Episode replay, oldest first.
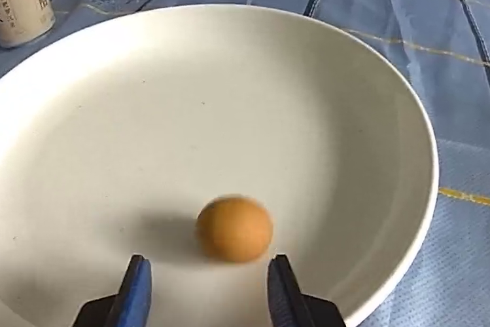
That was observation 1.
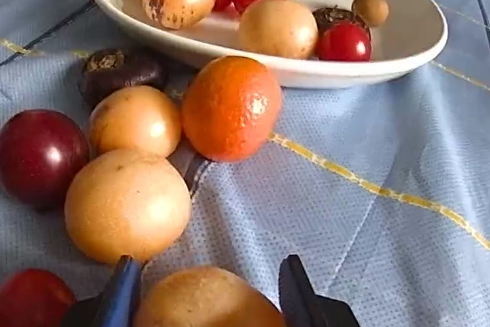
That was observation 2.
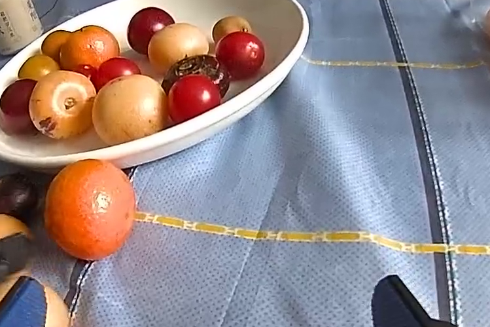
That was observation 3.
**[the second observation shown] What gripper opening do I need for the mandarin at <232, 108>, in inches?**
1.6 inches

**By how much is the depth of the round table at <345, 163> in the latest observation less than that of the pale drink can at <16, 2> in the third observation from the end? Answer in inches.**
5.0 inches

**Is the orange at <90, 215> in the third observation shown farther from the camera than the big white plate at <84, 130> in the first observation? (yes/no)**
no

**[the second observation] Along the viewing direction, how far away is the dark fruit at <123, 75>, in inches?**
7.8 inches

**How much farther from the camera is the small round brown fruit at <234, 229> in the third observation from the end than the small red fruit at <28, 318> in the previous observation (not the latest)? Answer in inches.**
1.8 inches

